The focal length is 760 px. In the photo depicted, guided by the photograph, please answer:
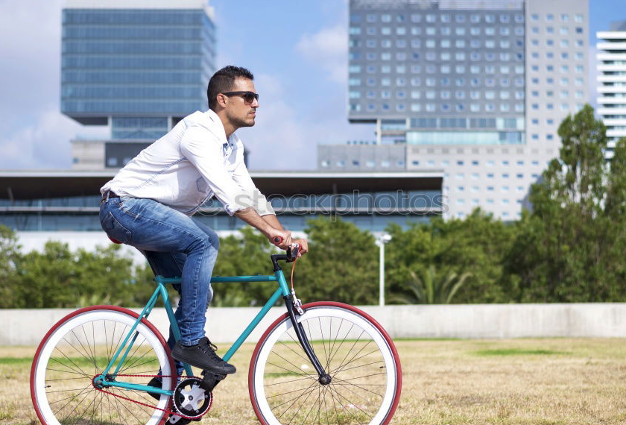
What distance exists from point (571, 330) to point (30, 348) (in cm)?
1337

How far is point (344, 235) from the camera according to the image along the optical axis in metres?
30.8

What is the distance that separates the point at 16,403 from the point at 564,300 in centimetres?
2126

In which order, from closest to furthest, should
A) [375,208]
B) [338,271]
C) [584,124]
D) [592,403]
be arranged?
[592,403] < [584,124] < [338,271] < [375,208]

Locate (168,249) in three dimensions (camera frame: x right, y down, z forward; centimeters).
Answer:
(-75, 19, 395)

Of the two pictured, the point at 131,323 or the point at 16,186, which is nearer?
the point at 131,323

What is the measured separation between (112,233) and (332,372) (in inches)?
54.0

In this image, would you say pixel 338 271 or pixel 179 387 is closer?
pixel 179 387

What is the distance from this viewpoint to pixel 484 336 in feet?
66.6

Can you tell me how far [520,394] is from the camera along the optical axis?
20.5ft

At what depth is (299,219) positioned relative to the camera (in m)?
53.3

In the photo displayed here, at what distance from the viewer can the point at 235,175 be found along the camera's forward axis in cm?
411

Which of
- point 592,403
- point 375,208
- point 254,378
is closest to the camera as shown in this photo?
point 254,378

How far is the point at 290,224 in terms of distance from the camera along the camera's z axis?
5288 cm

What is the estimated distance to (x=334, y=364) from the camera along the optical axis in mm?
4287

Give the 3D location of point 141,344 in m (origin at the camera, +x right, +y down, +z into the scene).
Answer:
(-0.92, 0.70, 4.10)

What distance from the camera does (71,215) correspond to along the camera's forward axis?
53565mm

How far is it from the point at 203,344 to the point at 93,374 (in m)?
0.82

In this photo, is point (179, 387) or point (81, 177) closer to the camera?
point (179, 387)

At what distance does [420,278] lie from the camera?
97.1ft

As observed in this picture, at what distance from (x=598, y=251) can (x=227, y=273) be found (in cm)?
1458

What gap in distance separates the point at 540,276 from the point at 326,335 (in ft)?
73.0

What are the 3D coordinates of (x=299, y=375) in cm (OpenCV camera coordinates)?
(-7, 92, 434)
